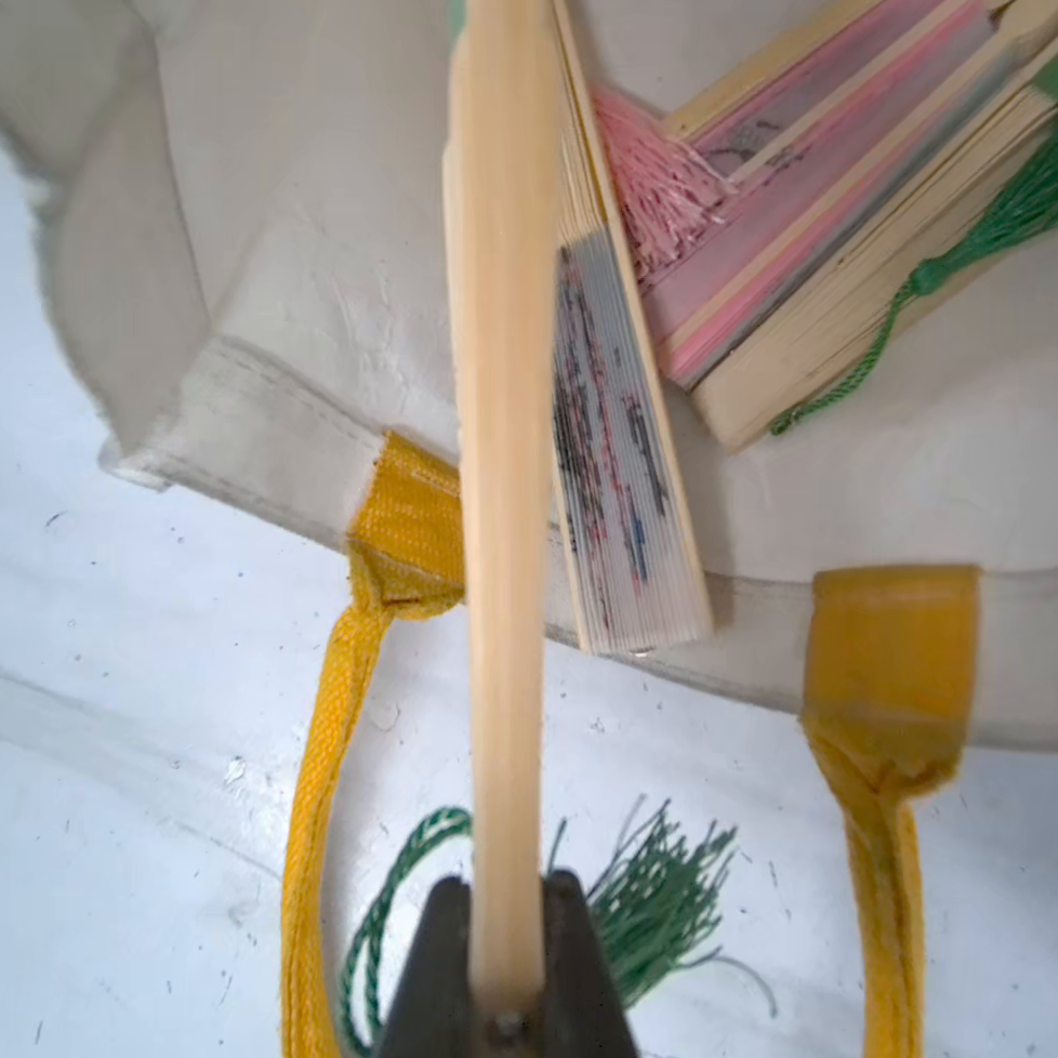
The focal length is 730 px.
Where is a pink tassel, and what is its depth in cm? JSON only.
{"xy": [668, 187], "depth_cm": 19.0}
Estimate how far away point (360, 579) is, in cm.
19.5
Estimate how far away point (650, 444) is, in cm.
18.2
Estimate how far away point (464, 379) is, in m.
0.063
